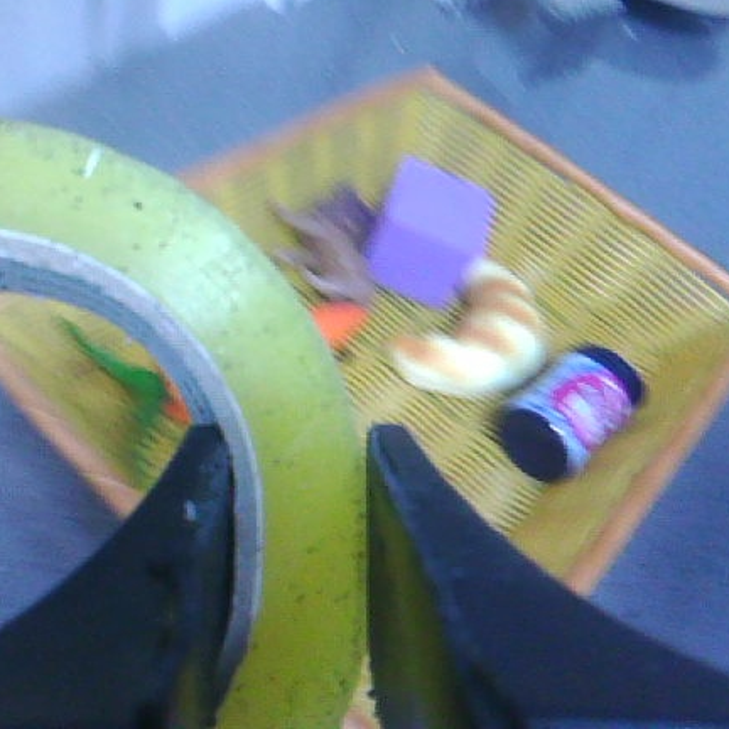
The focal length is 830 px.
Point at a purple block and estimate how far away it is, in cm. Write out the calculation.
Location: (434, 221)
Edges: (405, 294), (456, 176)
Apparent size = sqrt((456 - 405)**2 + (294 - 176)**2) = 129 px
Actual size ~ 8.1 cm
Depth = focal length * actual size / apparent size = 830 * 8.1 / 129 = 52.1 cm
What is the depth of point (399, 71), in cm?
70.7
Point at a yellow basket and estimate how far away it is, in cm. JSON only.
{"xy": [615, 280], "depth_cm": 53.8}
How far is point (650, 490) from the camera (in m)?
0.41
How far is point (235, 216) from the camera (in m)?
0.48
